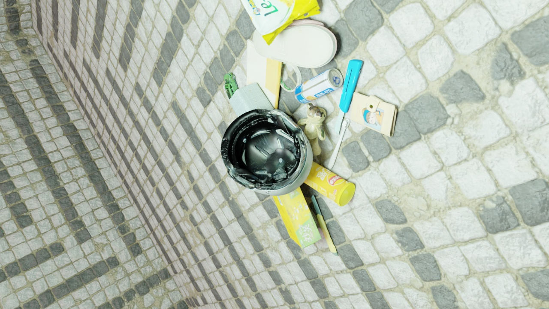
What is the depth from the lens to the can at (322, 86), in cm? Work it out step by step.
Edges: (296, 98), (341, 74)
Physical span parallel to the image plane ≈ 13.1 cm
Apparent span = √((341 − 296)² + (98 − 74)²) = 51 px
Focal length ≈ 390 px
Distance from the camera = focal length × physical span / apparent span = 390 × 13.1 / 51 = 100.2 cm
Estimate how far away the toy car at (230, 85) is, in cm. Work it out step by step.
Edges: (225, 75), (231, 97)
Physical span parallel to the image plane ≈ 7.9 cm
Apparent span = √((231 − 225)² + (97 − 75)²) = 23 px
Distance from the camera = focal length × physical span / apparent span = 390 × 7.9 / 23 = 134.0 cm
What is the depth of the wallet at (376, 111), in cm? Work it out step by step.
Edges: (350, 103), (395, 122)
Physical span parallel to the image plane ≈ 11.5 cm
Apparent span = √((395 − 350)² + (122 − 103)²) = 49 px
Distance from the camera = focal length × physical span / apparent span = 390 × 11.5 / 49 = 91.5 cm
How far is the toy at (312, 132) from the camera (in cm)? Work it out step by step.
Edges: (316, 106), (314, 155)
Physical span parallel to the image plane ≈ 13.5 cm
Apparent span = √((316 − 314)² + (155 − 106)²) = 49 px
Distance from the camera = focal length × physical span / apparent span = 390 × 13.5 / 49 = 107.4 cm
